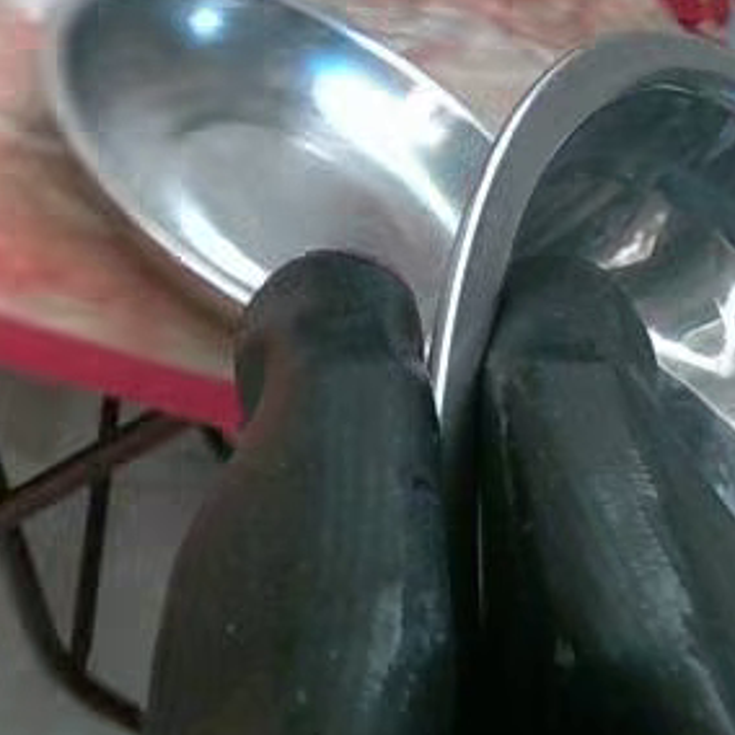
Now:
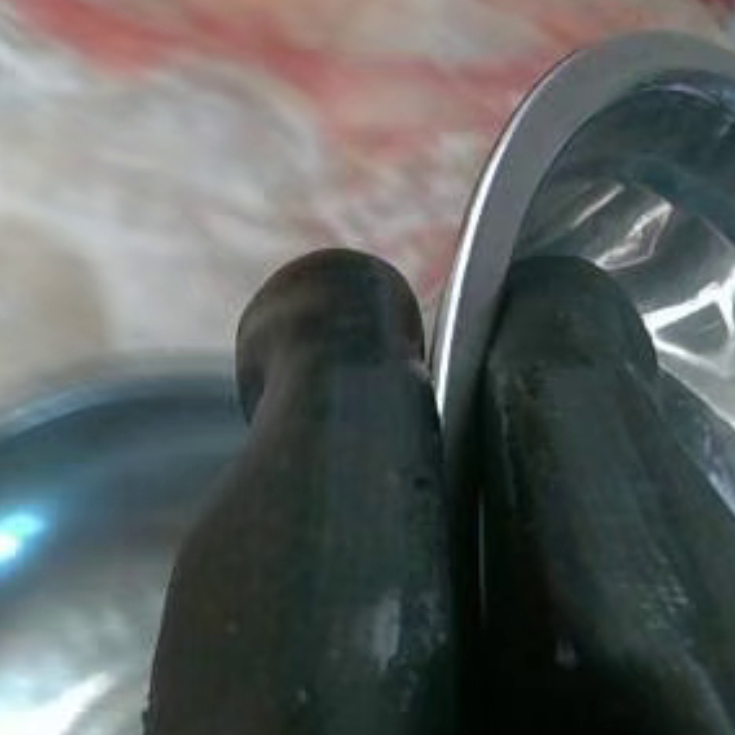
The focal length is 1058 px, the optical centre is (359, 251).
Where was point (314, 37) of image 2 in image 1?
out of view
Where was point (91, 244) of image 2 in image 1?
out of view
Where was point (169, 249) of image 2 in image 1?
out of view
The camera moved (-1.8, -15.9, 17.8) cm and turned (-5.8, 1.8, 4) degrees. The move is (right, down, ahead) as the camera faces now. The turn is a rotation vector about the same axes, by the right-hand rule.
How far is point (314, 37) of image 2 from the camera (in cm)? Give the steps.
Same point in image 1: out of view, so can't triangulate
Depth by eye ≈ 41.9 cm
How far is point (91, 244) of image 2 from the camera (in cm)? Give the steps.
Same point in image 1: out of view, so can't triangulate
Depth by eye ≈ 27.3 cm
